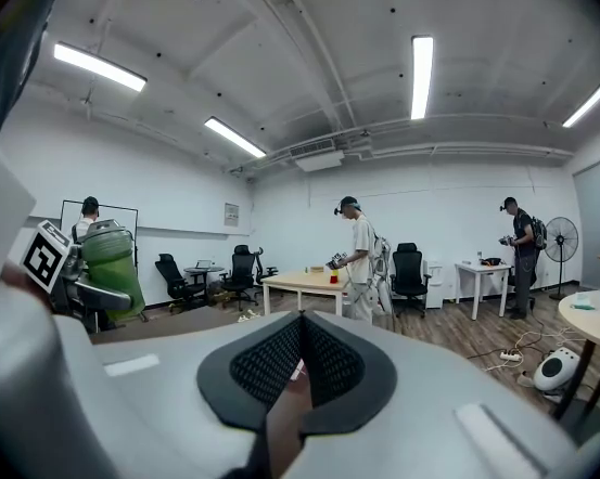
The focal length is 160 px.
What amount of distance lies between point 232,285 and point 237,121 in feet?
10.18

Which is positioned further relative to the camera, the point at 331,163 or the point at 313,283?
the point at 331,163

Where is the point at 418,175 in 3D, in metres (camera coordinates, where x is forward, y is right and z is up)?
(2.628, 2.300, 1.246)

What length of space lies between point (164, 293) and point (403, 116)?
5.69 m

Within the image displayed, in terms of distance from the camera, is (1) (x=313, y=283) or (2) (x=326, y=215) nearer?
(1) (x=313, y=283)

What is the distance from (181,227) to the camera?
291.7 centimetres

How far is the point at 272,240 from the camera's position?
166.17 inches

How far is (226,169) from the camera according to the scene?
147.02 inches

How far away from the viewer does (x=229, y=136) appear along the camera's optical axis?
7.154 feet

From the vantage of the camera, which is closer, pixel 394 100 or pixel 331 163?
pixel 394 100

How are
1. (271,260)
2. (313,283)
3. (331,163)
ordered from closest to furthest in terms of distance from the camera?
1. (313,283)
2. (331,163)
3. (271,260)

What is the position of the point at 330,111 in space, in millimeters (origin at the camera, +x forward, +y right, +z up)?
(2280, 501, 2154)

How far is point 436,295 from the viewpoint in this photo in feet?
7.51

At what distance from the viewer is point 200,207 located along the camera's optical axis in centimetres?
327.1

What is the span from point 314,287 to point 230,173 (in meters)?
3.78

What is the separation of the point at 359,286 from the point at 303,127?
3.06m

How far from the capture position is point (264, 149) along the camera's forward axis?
3.51 meters

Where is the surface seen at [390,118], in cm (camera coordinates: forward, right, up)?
(248.2, 174.9, 235.2)

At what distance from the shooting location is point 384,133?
262.6 cm

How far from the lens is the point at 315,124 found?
2782 mm

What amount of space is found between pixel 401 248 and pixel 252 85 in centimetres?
369.6

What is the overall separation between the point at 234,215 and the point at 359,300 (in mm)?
3696

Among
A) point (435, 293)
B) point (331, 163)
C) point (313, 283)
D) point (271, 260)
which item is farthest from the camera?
point (271, 260)
